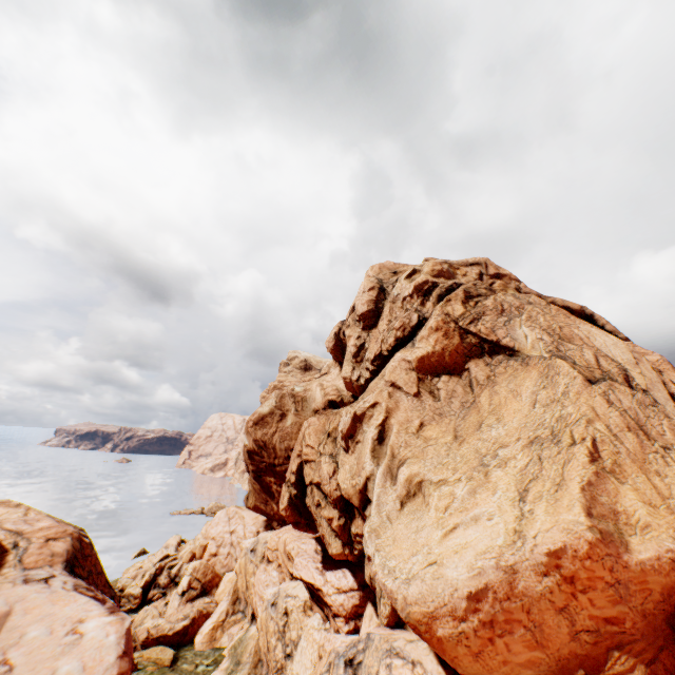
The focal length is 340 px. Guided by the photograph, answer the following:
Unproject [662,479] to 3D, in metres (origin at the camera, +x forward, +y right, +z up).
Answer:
(14.09, 13.59, -5.92)

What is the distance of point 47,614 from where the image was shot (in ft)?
46.6

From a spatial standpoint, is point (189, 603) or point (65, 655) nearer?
point (65, 655)

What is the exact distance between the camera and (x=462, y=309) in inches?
874

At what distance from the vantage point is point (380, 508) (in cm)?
1497

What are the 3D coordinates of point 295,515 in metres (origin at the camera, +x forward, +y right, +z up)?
(23.17, -2.86, -12.20)

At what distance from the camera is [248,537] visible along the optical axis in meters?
42.1

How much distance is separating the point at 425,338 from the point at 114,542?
7027 centimetres

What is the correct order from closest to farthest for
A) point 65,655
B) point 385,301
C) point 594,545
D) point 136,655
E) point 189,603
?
1. point 594,545
2. point 65,655
3. point 385,301
4. point 136,655
5. point 189,603

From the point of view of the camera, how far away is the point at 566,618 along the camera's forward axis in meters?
11.6

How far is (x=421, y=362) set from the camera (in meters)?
20.6

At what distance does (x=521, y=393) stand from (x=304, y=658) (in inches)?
909

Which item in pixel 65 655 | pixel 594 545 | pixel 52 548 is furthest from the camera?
pixel 52 548

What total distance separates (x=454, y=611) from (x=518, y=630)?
2.39 m

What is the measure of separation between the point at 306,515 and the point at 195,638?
22.7 meters

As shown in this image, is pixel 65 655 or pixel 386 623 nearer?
pixel 65 655

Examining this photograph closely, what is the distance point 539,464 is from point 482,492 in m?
2.75

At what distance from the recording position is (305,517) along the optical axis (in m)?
23.8

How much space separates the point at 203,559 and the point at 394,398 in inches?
1587

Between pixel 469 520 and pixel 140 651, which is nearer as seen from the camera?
pixel 469 520

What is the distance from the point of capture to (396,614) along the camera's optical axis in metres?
16.2

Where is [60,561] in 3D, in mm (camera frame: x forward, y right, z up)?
(17344, -14227, -11517)

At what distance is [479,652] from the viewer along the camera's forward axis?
11.2 metres
